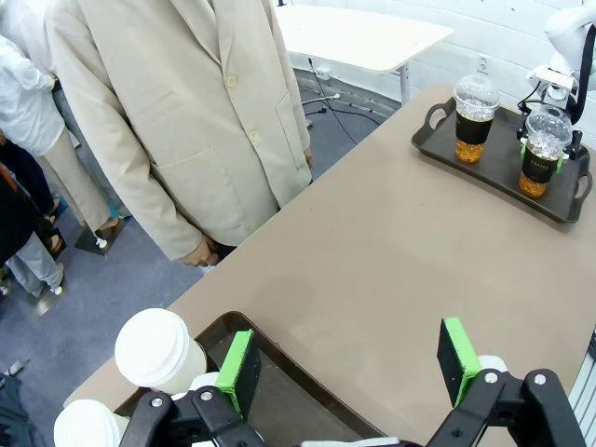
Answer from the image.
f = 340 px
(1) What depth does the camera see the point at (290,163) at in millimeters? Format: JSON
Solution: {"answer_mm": 675}
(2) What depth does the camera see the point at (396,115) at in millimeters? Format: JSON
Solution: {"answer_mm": 769}
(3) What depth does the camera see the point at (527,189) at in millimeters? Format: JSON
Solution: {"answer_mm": 542}
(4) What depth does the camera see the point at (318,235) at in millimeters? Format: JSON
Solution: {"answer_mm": 586}
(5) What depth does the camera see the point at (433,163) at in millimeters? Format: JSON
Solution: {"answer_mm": 651}
